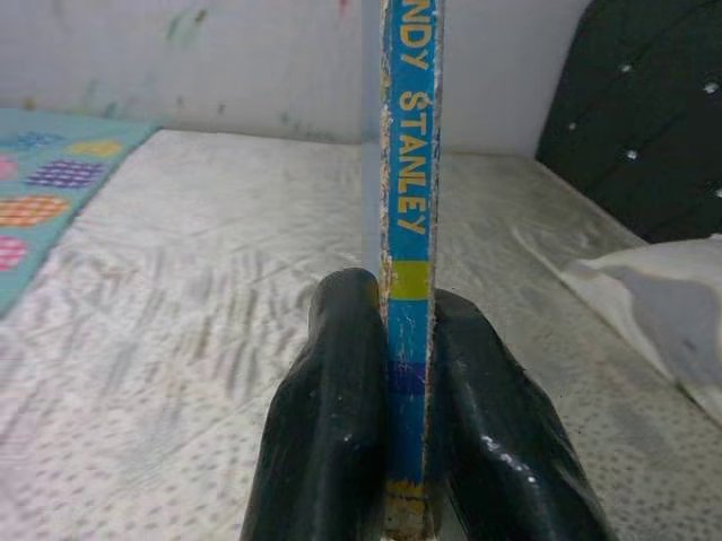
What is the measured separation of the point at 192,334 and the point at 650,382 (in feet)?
2.143

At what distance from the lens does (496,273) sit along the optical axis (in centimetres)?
86.0

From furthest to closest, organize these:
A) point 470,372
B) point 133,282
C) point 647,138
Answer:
point 647,138
point 133,282
point 470,372

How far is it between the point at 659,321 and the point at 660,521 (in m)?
0.304

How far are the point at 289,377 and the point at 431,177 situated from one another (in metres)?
0.037

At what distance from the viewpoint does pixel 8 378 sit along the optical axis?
1.719 feet

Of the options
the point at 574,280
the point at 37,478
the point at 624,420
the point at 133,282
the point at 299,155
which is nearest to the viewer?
the point at 37,478

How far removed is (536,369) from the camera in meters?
0.645

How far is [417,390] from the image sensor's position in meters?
0.069

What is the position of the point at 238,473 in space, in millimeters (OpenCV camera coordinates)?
(-121, 203, 457)

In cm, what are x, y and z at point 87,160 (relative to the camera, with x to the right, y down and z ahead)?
(-61.3, -24.6, 103.4)

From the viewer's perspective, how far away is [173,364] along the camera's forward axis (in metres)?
0.570

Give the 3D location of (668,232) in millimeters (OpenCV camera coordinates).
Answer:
(673, -84, 994)

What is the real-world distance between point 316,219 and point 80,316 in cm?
46.1

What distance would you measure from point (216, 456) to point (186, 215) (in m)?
0.552

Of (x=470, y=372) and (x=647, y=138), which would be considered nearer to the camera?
(x=470, y=372)

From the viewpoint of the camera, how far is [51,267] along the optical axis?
711 mm

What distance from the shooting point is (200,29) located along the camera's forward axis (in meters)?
1.214

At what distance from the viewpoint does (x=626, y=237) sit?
1.070 metres

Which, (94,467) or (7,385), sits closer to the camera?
(94,467)

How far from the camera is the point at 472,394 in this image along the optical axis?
62 mm

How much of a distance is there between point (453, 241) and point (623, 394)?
1.409ft

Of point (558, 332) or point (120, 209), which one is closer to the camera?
point (558, 332)
